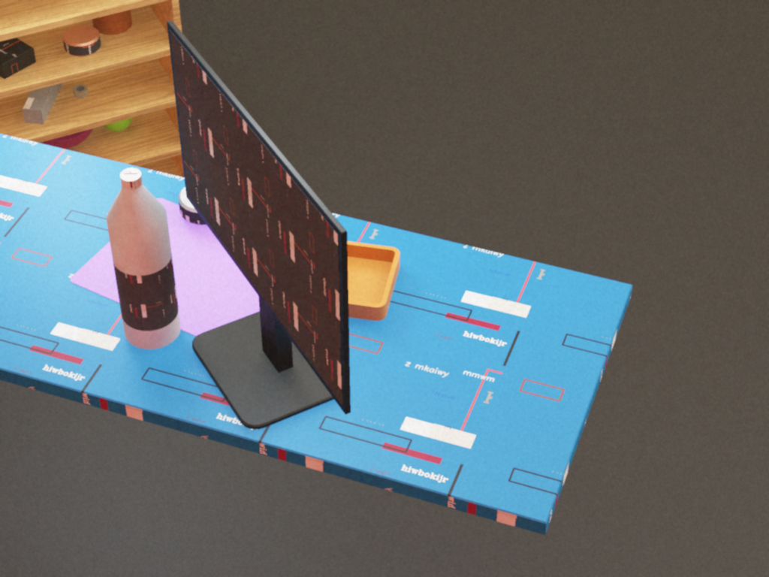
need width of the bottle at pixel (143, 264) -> 0.08 meters.
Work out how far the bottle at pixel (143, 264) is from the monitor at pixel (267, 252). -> 0.23 meters.
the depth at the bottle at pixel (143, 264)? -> 2.26 meters.
